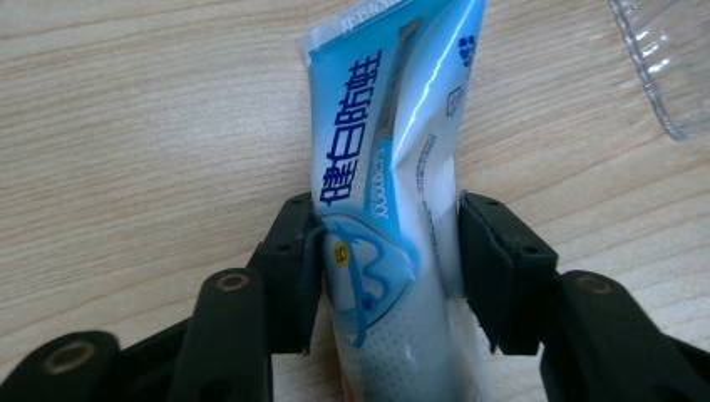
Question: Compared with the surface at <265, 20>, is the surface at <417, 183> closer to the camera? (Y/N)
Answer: Y

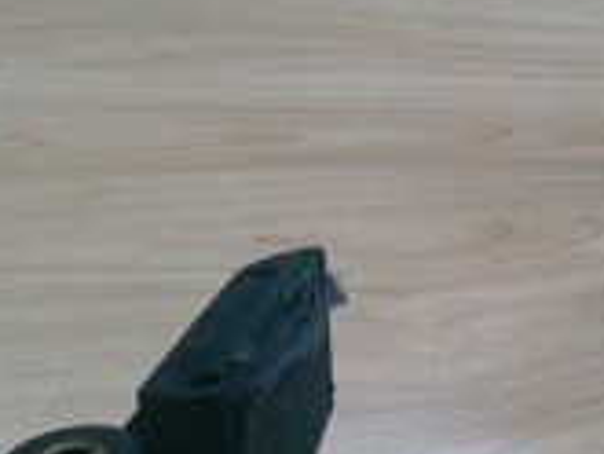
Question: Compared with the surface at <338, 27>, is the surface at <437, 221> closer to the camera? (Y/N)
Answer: Y

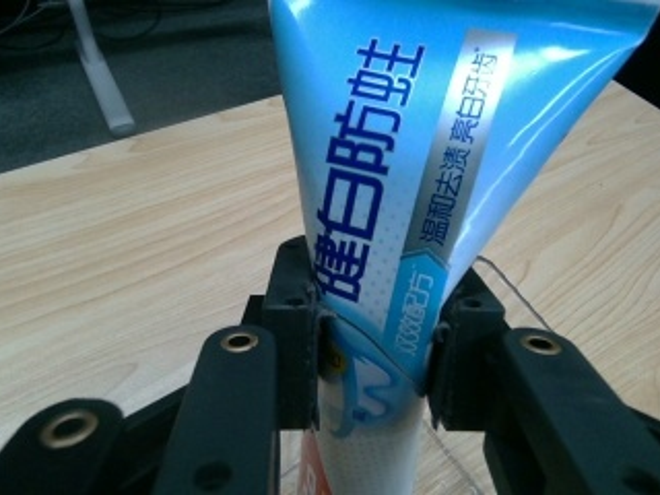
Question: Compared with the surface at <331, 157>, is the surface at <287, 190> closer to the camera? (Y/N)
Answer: N

